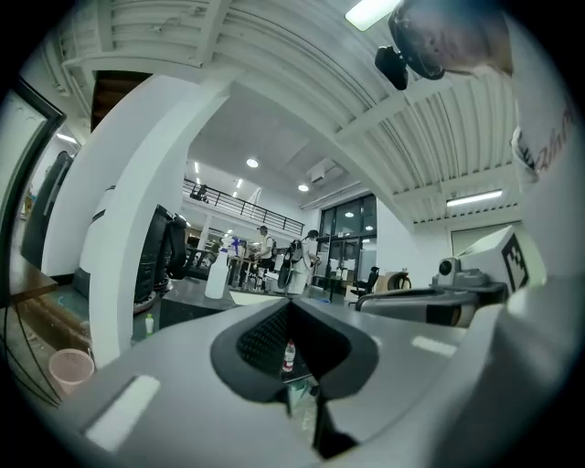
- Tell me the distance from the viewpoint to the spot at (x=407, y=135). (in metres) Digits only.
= 1.2
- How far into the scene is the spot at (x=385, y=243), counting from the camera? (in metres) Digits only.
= 3.9
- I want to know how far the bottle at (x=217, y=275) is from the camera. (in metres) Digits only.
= 0.5
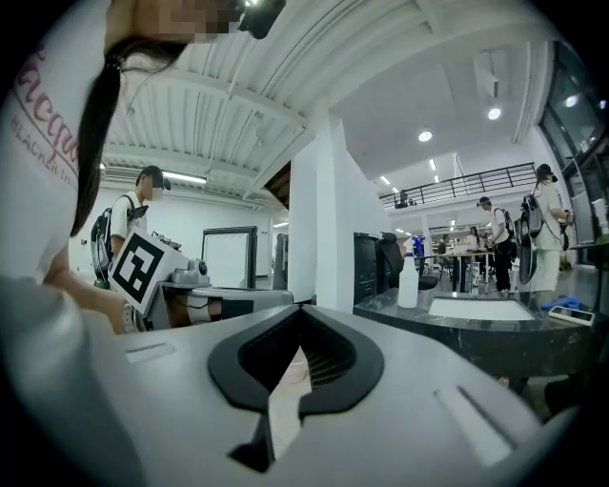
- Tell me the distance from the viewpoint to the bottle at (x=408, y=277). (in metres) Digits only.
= 0.5
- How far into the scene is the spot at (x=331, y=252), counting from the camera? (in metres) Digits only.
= 1.0
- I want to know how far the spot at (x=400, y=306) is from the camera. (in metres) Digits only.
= 0.5
